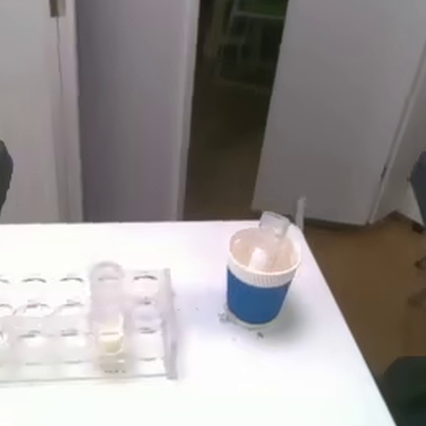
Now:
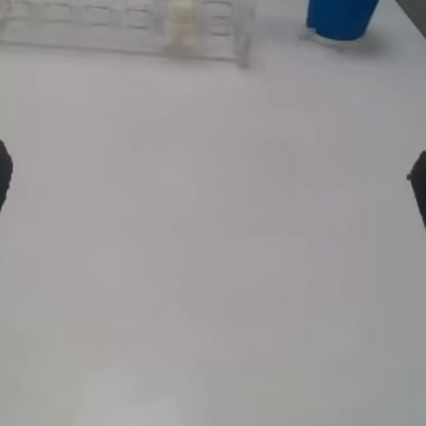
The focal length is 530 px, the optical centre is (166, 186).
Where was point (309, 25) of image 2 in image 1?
[230, 309]
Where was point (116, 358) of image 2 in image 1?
out of view
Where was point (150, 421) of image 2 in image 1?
out of view
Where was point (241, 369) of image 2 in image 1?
out of view
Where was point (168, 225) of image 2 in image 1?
out of view
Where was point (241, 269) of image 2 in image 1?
out of view
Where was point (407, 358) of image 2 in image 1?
out of view
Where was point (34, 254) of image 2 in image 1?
out of view
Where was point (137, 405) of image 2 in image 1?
out of view
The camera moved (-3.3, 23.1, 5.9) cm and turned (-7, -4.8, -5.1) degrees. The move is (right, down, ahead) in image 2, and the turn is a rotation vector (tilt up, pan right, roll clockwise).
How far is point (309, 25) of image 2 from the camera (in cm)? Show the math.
Match in image 1: (230, 309)
Lens distortion: small
Corrected for the turn = (230, 309) rotated by (7, 4.8, 5.1) degrees = (265, 251)
Disparity in y = 251 - 25 = 226 px
Pixels from centre = 251 - 186 = 65 px
Depth = (focal length * move down - pixels from centre * move ahead) / disparity = (530 * 23.1 - 65 * 5.9) / 226 = (12243 - 383.5) / 226 = 11859.5 / 226 = 52.5 cm
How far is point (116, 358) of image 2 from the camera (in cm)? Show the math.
Match in image 1: out of view, so can't triangulate
Depth ≈ 24.9 cm
